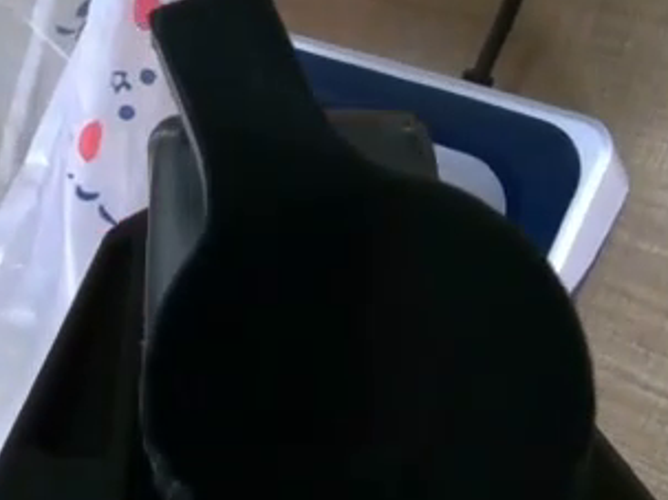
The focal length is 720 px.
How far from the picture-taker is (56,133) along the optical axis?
0.192 m

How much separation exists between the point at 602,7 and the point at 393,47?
0.058 metres

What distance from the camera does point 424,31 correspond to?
23.4cm

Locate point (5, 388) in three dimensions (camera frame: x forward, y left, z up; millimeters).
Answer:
(192, 94, -40)

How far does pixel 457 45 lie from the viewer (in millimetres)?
229

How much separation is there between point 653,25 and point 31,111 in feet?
0.722

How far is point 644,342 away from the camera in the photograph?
7.99 inches

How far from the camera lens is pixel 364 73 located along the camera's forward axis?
0.197 meters

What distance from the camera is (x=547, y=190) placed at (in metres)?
0.179

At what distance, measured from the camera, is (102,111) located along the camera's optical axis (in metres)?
0.193

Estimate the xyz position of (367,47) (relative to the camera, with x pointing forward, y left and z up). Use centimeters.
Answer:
(24.0, -0.9, 6.5)

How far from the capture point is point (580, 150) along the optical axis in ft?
0.588

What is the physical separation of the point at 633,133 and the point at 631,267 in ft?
0.118

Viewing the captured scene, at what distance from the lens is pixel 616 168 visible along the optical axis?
0.606 feet

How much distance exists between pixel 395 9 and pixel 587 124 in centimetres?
8.3

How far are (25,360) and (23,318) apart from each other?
1.2 cm

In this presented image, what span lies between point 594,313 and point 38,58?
227mm

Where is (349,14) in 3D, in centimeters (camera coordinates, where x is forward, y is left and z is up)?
(24.3, -0.4, 7.7)
